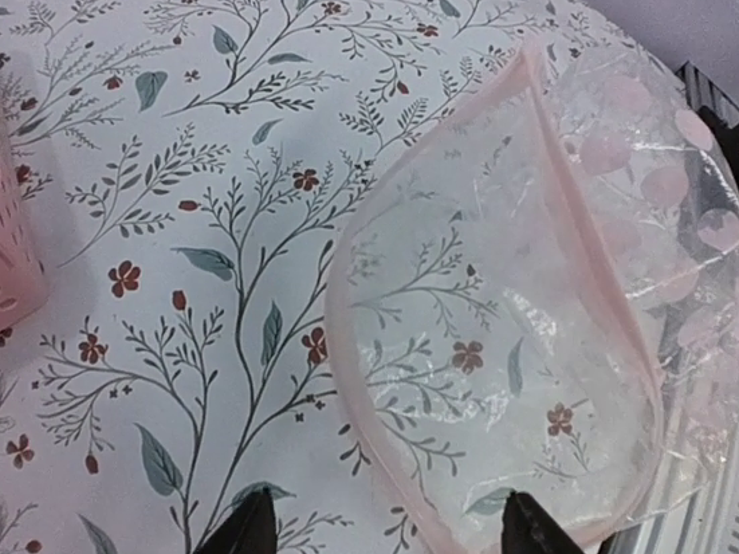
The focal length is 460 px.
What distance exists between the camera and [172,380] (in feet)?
0.59

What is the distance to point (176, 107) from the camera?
233mm

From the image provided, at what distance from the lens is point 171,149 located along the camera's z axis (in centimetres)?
22.2

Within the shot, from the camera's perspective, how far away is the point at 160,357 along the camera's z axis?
7.18 inches

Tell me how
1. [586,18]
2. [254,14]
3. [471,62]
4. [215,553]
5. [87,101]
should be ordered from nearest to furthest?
[215,553]
[87,101]
[254,14]
[471,62]
[586,18]

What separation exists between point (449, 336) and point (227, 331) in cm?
10.6

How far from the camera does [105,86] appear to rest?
227 mm

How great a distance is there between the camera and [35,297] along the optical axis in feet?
0.54

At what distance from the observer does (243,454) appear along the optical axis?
17.6cm

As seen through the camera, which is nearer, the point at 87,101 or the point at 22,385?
the point at 22,385

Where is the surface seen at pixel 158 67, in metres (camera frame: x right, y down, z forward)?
(-0.130, -0.128, 0.241)

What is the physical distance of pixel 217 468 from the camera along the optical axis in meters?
0.17

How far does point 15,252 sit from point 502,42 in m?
0.37

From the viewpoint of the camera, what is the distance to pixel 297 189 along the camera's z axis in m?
0.23

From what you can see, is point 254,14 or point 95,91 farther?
point 254,14

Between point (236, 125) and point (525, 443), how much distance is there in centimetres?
22.7

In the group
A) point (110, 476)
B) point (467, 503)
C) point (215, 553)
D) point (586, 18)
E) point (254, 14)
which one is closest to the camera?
point (215, 553)

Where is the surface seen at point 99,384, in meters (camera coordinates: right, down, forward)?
(-0.116, 0.046, 0.170)

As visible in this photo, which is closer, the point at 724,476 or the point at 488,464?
the point at 488,464

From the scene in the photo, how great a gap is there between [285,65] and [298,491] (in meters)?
0.24

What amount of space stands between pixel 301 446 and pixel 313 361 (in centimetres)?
3.8

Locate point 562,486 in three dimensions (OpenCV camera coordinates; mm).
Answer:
(100, 109, 207)

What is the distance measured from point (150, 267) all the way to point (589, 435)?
0.24 meters
